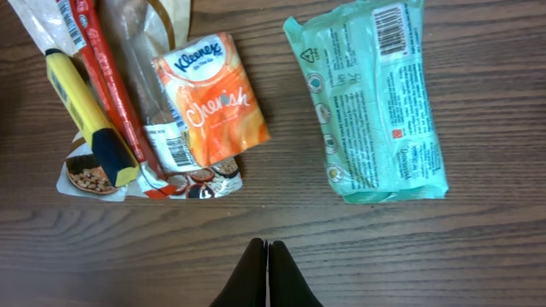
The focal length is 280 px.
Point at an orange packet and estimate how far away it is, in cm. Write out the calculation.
Pixel: (200, 69)
Edge pixels: (189, 43), (236, 153)
Size in the image = sqrt((236 - 189)**2 + (153 - 43)**2) = 120 px
Actual size ~ 7.4 cm
Distance from the camera = focal length * actual size / size in the image = 280 * 7.4 / 120 = 17.3 cm
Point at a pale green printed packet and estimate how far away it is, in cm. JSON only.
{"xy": [357, 43], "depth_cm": 15.8}
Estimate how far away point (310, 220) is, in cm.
22.1
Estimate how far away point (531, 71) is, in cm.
15.9
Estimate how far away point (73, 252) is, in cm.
30.2
